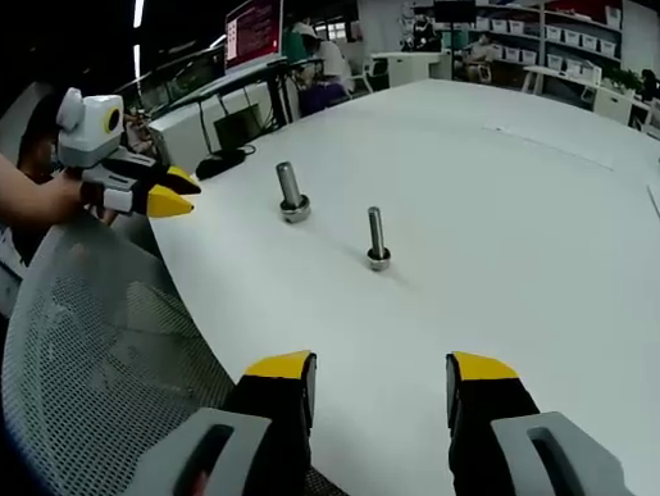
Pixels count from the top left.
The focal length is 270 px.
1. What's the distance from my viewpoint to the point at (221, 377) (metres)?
roughly 0.192m
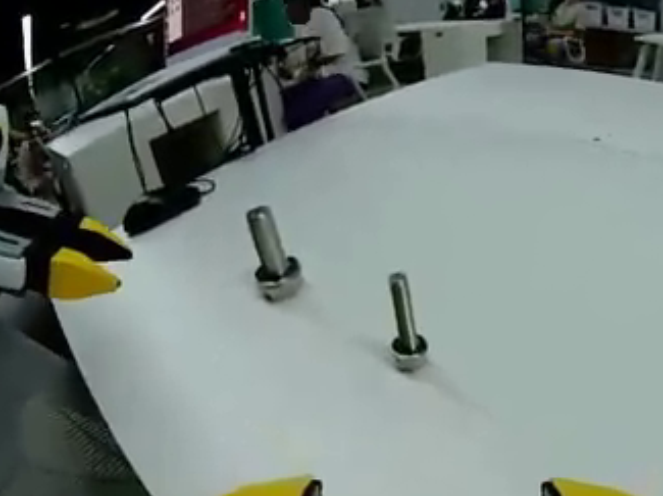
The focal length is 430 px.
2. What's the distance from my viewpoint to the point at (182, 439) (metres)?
roughly 0.226m
